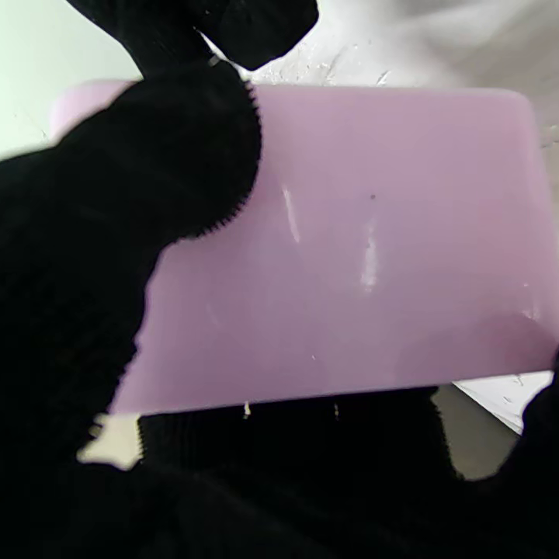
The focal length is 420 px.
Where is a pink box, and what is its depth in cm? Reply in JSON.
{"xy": [366, 256], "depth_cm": 10.0}
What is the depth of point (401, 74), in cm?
22.3
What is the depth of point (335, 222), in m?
0.099
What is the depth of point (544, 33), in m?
0.150
